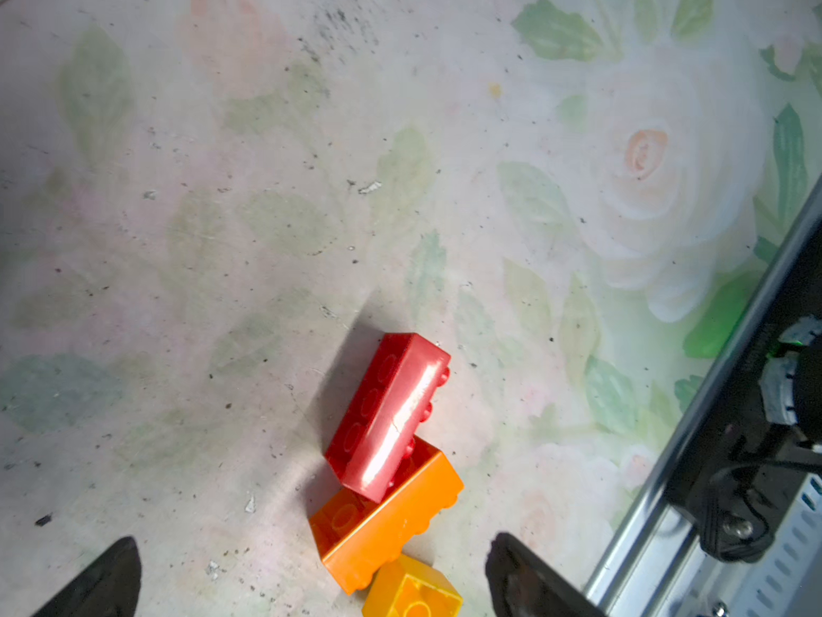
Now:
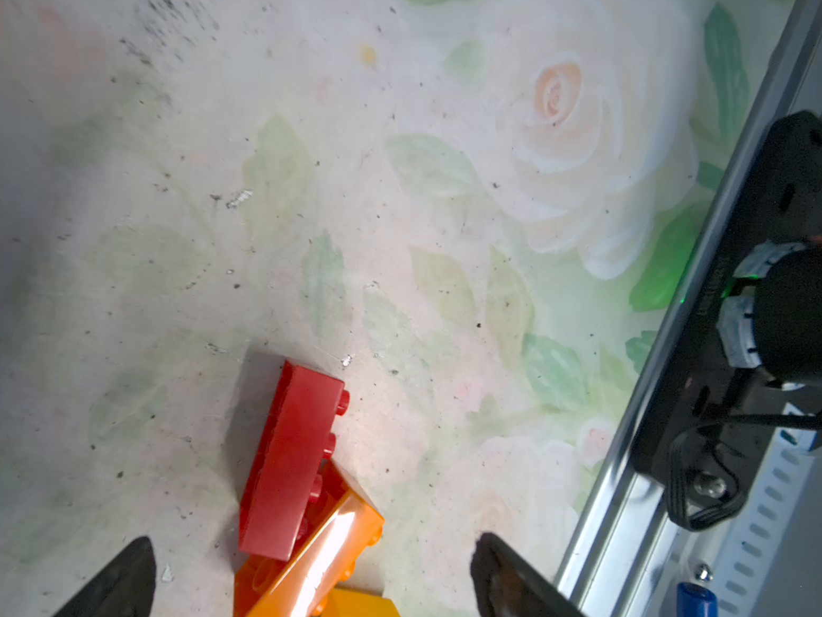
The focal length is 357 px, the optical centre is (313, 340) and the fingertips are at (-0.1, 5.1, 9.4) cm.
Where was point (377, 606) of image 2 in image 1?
[432, 572]
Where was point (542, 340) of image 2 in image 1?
[603, 364]
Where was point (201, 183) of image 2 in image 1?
[341, 168]
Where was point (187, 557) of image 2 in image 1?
[270, 494]
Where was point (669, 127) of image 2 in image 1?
[735, 201]
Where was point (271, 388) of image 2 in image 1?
[369, 357]
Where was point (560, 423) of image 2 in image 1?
[609, 443]
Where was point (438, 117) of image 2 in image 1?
[544, 153]
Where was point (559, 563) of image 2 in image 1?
[590, 573]
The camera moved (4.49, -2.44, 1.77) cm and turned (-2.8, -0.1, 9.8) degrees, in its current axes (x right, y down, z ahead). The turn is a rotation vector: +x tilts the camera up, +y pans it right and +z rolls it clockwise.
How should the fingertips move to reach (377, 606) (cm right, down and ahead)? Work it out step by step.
Same point in image 1: (432, 572)
Lens distortion: small
Corrected for the turn = (432, 572) rotated by (2.8, 0.1, -9.8) degrees = (465, 525)
Shift in x = 465 - 377 = 88 px
Pixels from centre = 465 - 313 = 152 px
Depth = (focal length * move right - pixels from centre * move ahead) / shift = (357 * 4.49 - 152 * 1.77) / 88 = (1602.93 - 269.04) / 88 = 1333.89 / 88 = 15.2 cm
Right of the camera ≈ 2.7 cm
Down from the camera ≈ 10.6 cm
Offset = (right, down, depth) - fingertips = (2.7, 10.6, 15.2) - (-0.1, 5.1, 9.4) = (2.8, 5.5, 5.8) cm
Would the fingertips close on that exact spot? no
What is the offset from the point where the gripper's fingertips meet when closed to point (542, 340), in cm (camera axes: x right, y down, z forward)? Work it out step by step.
Same point in image 1: (603, 364)
Lens distortion: small
Corrected for the turn = (603, 364) rotated by (2.8, 0.1, -9.8) degrees = (603, 297)
Shift in x = 603 - 542 = 61 px
Pixels from centre = 603 - 313 = 290 px
Depth = (focal length * move right - pixels from centre * move ahead) / shift = (357 * 4.49 - 290 * 1.77) / 61 = (1602.93 - 513.3) / 61 = 1089.63 / 61 = 17.9 cm
Right of the camera = (x - centre x) * depth / focal length = (542 - 313) * 17.9 / 357 = 11.5 cm
Down from the camera = (y - centre y) * depth / focal length = (340 - 340) * 17.9 / 357 = 0.0 cm
Offset = (right, down, depth) - fingertips = (11.5, 0.0, 17.9) - (-0.1, 5.1, 9.4) = (11.6, -5.1, 8.5) cm
Would the fingertips close on that exact spot? no
